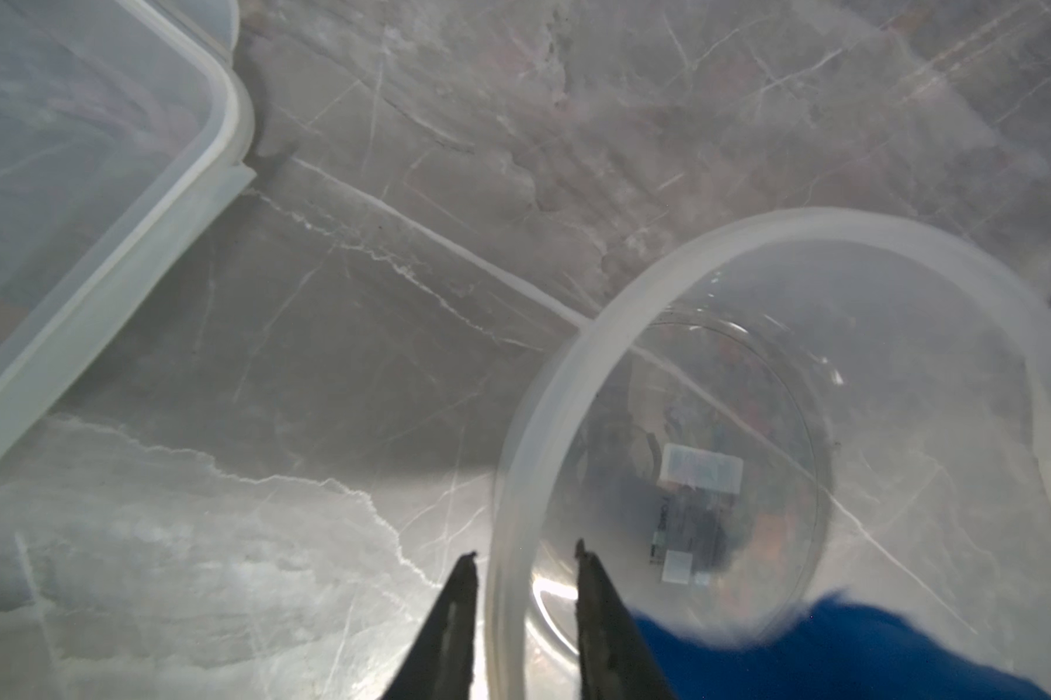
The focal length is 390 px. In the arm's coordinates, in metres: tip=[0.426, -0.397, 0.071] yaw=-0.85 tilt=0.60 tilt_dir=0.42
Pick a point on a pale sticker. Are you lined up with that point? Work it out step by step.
Pale sticker: pixel (694, 467)
Going straight down, the gripper lands at: (534, 573)
Error right in the picture ≈ 0.073 m
Error up in the picture ≈ 0.014 m
Picture right, in the arm's axes = (cos(yaw), sin(yaw)) = (cos(-0.85), sin(-0.85)) = (0.660, -0.751)
Picture up, in the arm's axes = (-sin(yaw), cos(yaw)) = (0.751, 0.660)
Move = error right * picture right + error up * picture up = 0.073 * (0.660, -0.751) + 0.014 * (0.751, 0.660) = (0.059, -0.046) m
Target = tip + move = (0.426, -0.397) + (0.059, -0.046) = (0.485, -0.443) m
Length of the move = sqrt(0.059^2 + (-0.046)^2) = 0.075 m
Lined up (within 0.02 m)? 0.075 >= 0.02, so no
